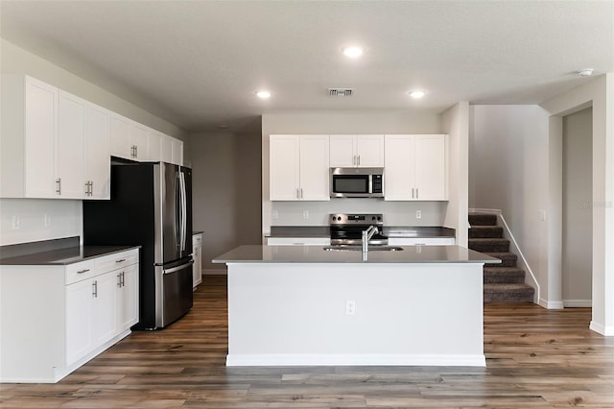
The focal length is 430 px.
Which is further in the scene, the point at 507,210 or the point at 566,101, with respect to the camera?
the point at 507,210

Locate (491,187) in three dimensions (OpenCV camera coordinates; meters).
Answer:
(3.04, -0.28, 7.06)

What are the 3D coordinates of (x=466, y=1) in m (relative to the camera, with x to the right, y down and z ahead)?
(0.99, -1.26, 2.66)

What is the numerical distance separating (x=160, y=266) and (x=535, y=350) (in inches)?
142

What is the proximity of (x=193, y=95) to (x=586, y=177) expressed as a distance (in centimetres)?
490

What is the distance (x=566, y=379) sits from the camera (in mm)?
3113

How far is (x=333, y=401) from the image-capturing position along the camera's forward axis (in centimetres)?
277

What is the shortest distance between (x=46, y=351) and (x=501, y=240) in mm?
5792

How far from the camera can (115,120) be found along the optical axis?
14.6 ft

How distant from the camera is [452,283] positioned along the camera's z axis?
11.2 feet

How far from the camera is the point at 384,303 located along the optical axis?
11.2 feet

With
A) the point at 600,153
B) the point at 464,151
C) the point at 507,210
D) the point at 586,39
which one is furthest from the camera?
the point at 507,210

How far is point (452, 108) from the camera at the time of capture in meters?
5.62

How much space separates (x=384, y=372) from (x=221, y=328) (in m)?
1.87

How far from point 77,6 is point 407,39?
7.55 feet

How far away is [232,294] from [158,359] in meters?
0.87

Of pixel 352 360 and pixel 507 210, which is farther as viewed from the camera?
pixel 507 210

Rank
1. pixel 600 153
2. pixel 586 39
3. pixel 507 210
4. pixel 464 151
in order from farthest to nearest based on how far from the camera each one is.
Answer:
pixel 507 210, pixel 464 151, pixel 600 153, pixel 586 39

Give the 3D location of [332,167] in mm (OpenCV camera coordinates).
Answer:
(347, -503, 5836)

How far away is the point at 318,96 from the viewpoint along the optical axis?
5.07m

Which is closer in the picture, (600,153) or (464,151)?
(600,153)

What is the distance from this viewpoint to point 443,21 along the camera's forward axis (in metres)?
2.95

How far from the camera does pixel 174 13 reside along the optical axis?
2.83 m
